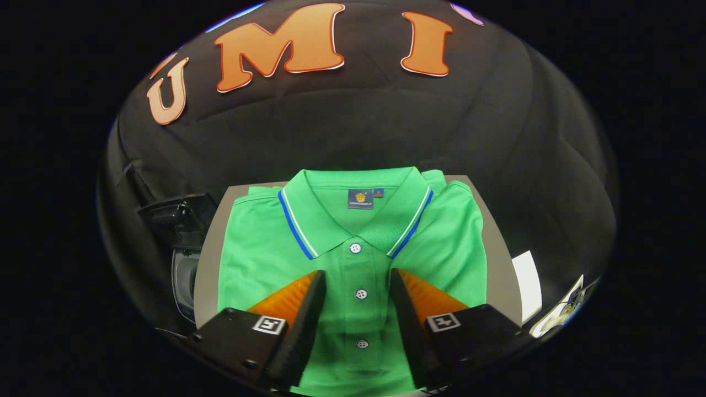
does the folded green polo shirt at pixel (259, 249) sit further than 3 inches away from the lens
yep
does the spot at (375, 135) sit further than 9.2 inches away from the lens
yep
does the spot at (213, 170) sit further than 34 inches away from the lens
nope
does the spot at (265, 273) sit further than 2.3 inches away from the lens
yep
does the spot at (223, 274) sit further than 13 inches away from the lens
nope
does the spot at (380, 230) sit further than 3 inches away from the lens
yep
